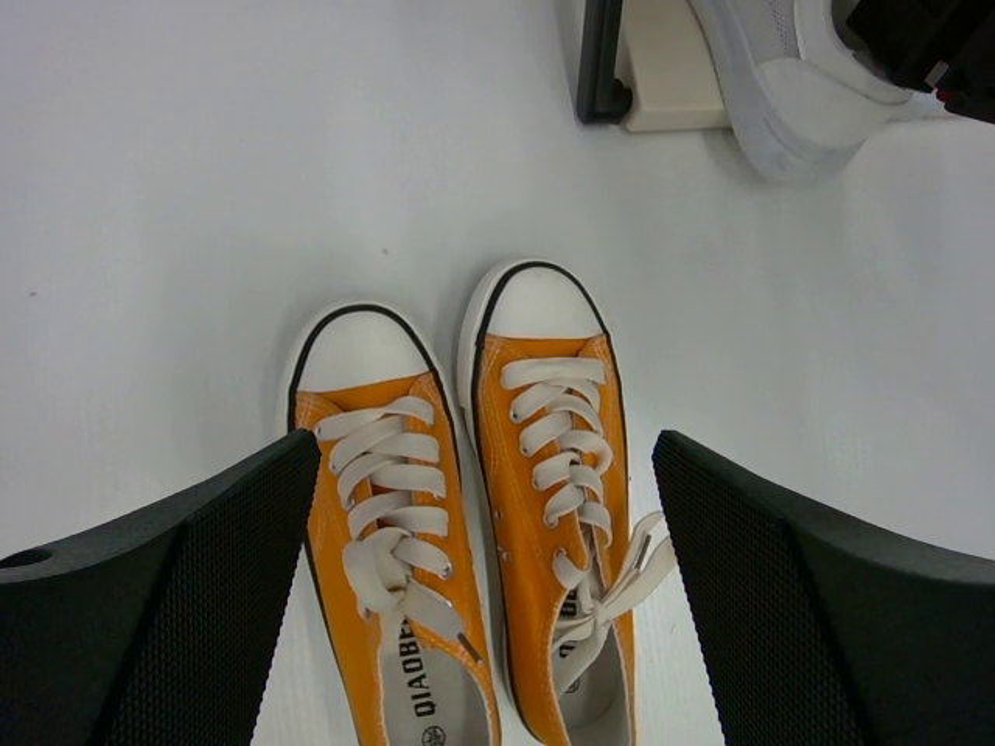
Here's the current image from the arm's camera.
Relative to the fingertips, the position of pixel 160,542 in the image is lower.
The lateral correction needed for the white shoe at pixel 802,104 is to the right.
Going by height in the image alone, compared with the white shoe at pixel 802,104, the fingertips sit lower.
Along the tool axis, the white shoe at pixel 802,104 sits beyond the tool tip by 10.0 inches.
